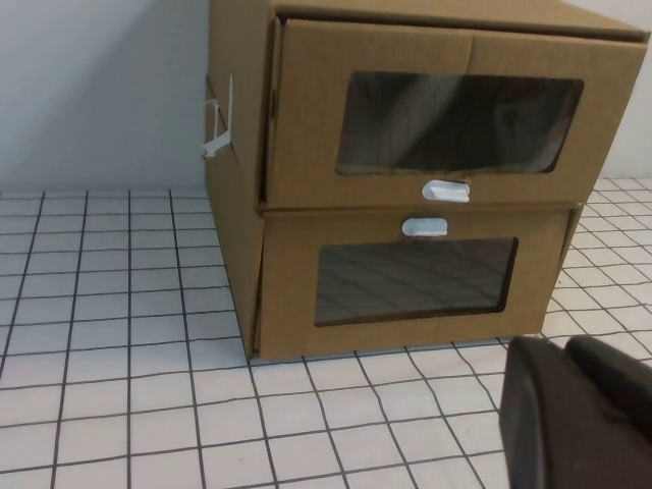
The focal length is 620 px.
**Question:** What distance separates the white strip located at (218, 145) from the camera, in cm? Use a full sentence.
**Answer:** The white strip located at (218, 145) sits 59.7 centimeters from the camera.

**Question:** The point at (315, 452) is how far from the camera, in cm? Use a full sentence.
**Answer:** The point at (315, 452) lies at roughly 44.6 centimeters from the camera.

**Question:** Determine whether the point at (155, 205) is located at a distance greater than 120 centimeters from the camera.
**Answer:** No.

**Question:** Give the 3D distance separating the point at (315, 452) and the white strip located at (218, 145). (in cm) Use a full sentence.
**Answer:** The straight-line distance between the point at (315, 452) and the white strip located at (218, 145) is 30.6 centimeters.

